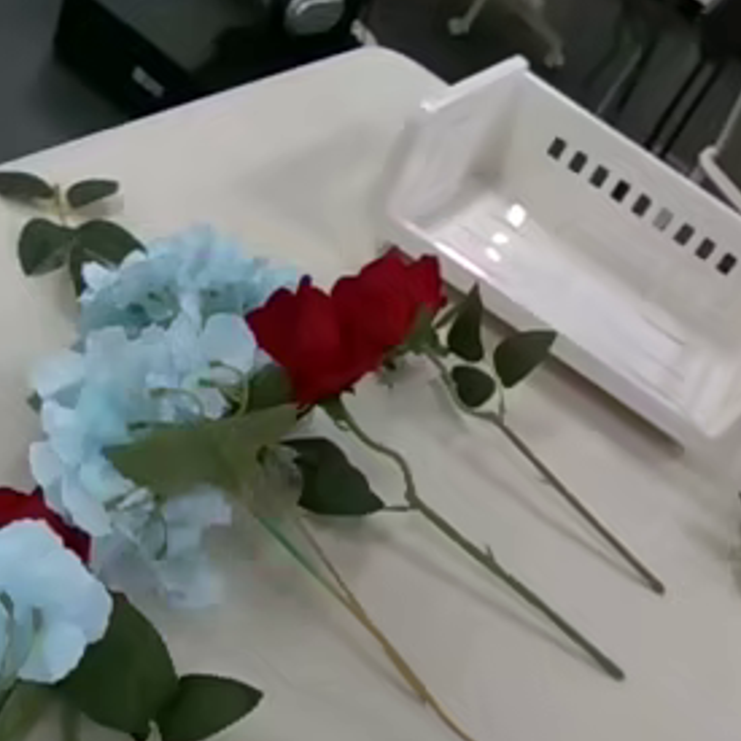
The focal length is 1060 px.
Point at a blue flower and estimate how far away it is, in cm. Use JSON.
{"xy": [198, 273], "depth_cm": 59.8}
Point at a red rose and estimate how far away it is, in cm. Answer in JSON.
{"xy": [319, 346], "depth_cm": 57.5}
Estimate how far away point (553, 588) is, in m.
0.685
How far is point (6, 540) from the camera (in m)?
0.377
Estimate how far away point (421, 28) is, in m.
3.632
